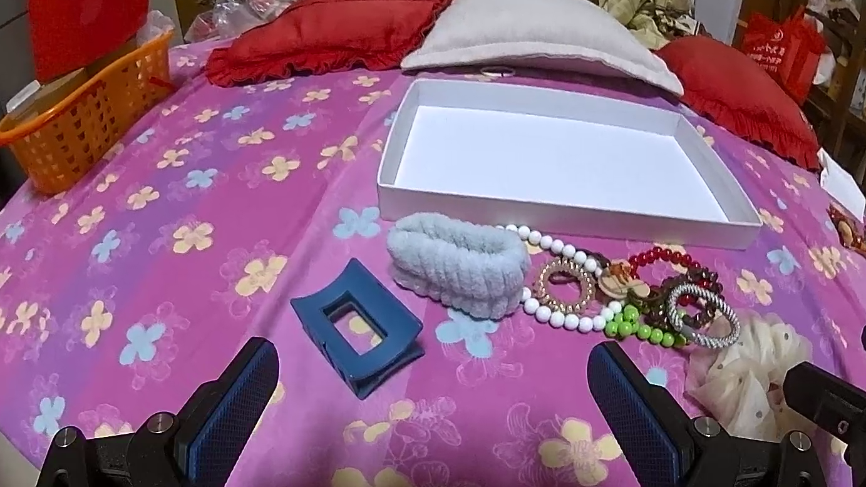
To set a sponge in the same half of the image as the part of the empty white tray at (x=563, y=213), should the robot put it in the left or right half?

right

Would pulling the cream dotted scrunchie at (x=744, y=374) toward the grey scrunchie at (x=459, y=272) mean dragging it to the right in the image?

no

Going from the bottom of the image toward the top, which do you get to later: the grey scrunchie at (x=459, y=272) or the cream dotted scrunchie at (x=744, y=374)?

the grey scrunchie

To crop the cream dotted scrunchie at (x=744, y=374) out of this picture while leaving the grey scrunchie at (x=459, y=272) in, which edge, left or right, should the crop come from?

right

